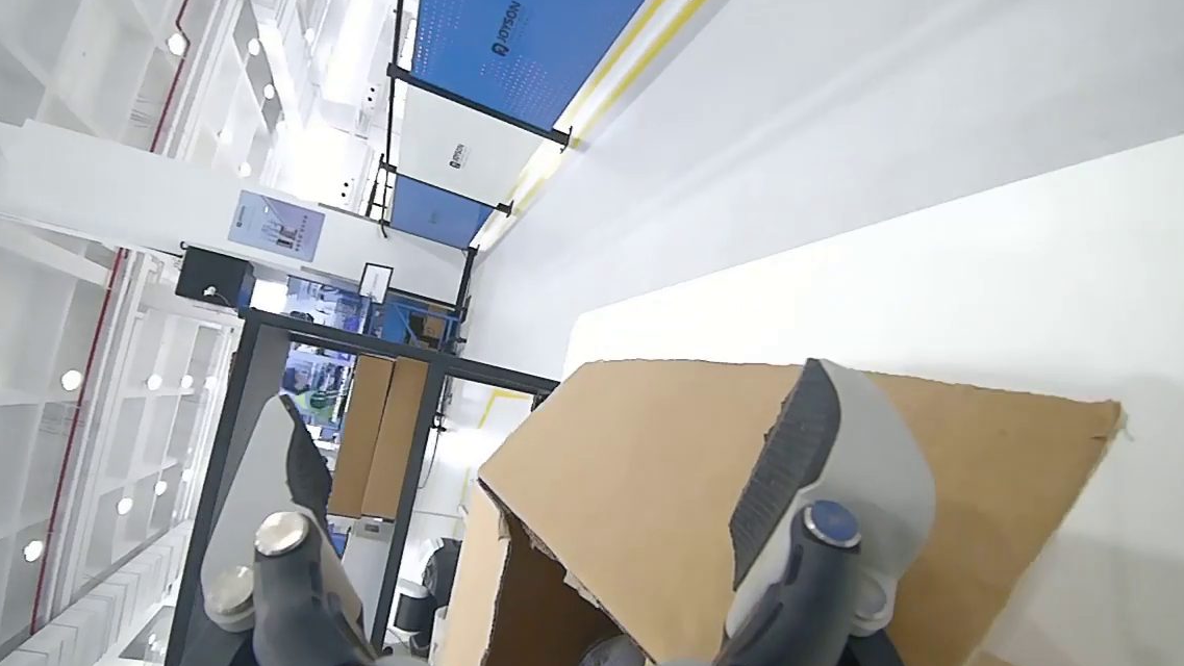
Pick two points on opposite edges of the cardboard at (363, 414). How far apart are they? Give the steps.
Physical size ~ 27.9 cm
Opposite edges: (342, 515), (376, 357)
Size in the image = sqrt((376 - 342)**2 + (515 - 357)**2) = 162 px
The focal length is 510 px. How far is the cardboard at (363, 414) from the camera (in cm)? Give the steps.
Distance = focal length * physical size / size in the image = 510 * 27.9 / 162 = 87.8 cm
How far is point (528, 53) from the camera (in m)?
2.147
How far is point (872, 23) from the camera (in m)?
1.105
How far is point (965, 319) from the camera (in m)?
0.225
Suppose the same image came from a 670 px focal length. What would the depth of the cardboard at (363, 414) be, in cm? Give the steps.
Distance = focal length * physical size / size in the image = 670 * 27.9 / 162 = 115.4 cm
